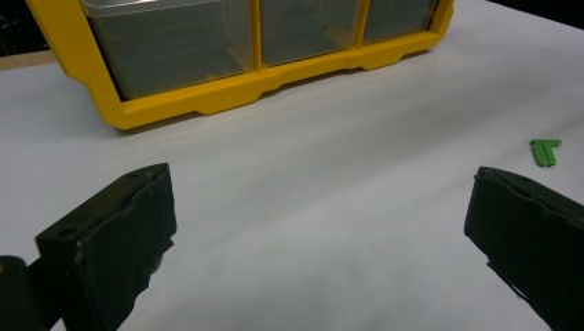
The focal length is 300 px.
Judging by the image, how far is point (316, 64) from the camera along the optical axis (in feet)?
0.98

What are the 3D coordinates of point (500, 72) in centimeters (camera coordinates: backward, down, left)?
(-35.5, -11.1, -25.2)

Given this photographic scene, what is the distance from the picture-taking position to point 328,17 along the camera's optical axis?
0.930ft

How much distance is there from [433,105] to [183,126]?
237 millimetres

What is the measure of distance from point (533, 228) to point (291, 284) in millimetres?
119

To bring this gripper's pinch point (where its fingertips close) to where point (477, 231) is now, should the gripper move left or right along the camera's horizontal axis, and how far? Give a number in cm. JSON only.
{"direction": "right", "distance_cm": 4.2}

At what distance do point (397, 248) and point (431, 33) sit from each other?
0.997 ft

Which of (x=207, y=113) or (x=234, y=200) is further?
(x=207, y=113)

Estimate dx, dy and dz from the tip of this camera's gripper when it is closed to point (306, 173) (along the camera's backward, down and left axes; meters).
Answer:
(-0.108, -0.001, -0.001)

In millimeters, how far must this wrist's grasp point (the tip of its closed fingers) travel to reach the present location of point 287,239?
78

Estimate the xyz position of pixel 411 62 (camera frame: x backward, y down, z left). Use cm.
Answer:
(-36.2, -12.5, -14.7)

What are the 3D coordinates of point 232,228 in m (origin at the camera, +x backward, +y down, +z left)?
(-0.184, 0.039, 0.036)

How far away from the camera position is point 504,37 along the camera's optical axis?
43.9 cm

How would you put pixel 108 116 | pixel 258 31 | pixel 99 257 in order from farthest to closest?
1. pixel 258 31
2. pixel 108 116
3. pixel 99 257

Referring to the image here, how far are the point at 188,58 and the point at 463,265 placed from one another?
0.796 ft

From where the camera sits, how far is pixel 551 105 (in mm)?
307

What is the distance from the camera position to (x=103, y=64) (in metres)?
0.20

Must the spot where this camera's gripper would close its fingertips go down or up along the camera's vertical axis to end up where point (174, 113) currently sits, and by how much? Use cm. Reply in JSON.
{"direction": "up", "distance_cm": 4.9}

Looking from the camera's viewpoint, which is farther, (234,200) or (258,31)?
(258,31)

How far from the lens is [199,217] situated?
0.19 metres

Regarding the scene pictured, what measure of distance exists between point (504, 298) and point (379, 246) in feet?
0.23

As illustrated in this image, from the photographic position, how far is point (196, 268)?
6.45 inches

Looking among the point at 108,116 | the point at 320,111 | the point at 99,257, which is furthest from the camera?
the point at 320,111

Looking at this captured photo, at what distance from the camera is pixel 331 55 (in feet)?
1.02

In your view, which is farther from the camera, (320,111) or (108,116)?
(320,111)

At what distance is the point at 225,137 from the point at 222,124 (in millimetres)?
17

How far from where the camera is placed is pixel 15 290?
0.151 feet
